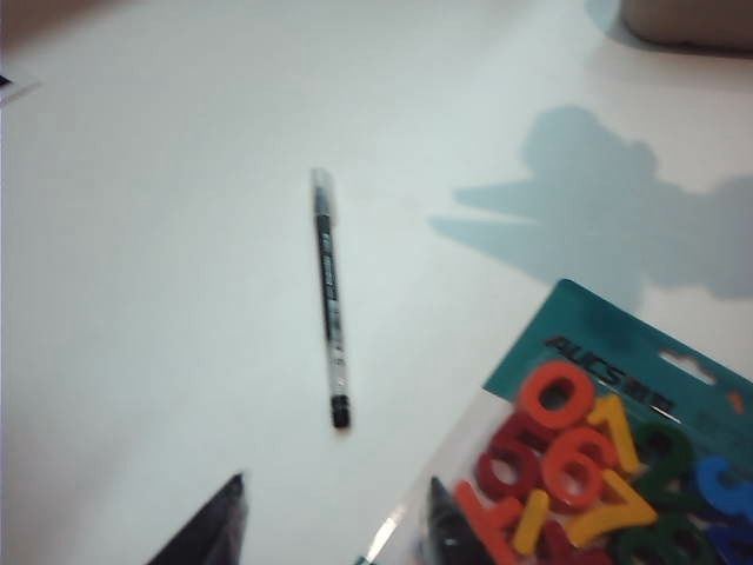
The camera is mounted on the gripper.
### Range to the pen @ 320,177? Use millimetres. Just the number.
305

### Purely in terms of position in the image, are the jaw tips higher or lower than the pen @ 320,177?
lower

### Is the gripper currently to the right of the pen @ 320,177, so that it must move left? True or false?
true

